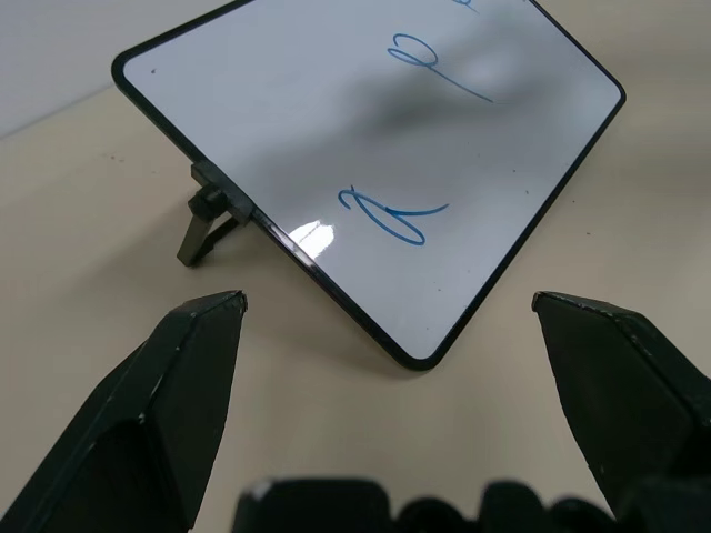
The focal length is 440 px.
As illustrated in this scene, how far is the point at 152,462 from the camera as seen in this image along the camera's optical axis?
60mm

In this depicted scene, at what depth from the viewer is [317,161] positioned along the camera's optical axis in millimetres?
208

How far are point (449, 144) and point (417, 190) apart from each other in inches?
1.59

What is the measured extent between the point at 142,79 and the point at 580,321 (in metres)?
0.20

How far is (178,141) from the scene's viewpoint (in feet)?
0.61

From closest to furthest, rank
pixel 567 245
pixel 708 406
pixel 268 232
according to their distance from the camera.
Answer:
1. pixel 708 406
2. pixel 268 232
3. pixel 567 245

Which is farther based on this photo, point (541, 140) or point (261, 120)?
point (541, 140)

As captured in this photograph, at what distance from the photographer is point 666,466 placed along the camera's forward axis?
0.06 meters

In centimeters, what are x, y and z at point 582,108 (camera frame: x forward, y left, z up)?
(29.7, -15.6, 11.1)

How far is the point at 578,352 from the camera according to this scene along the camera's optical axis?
8.4cm

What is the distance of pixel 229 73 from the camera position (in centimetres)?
20.5

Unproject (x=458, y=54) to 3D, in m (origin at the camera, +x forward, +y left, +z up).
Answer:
(0.272, -0.064, 0.135)

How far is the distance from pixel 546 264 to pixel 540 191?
1.90 inches

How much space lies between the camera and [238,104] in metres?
0.20

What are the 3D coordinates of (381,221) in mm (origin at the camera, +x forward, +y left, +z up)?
(209, -12, 23)

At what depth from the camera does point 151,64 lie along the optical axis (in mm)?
192

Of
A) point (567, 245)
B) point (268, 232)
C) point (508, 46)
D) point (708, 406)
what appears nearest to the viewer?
point (708, 406)

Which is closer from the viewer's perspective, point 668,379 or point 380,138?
point 668,379

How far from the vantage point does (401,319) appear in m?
0.19

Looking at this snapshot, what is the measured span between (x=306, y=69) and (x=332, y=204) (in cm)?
7.8

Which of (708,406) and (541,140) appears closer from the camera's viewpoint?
(708,406)

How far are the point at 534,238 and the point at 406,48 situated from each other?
0.14 metres

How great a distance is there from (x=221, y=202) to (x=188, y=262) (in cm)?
9.2
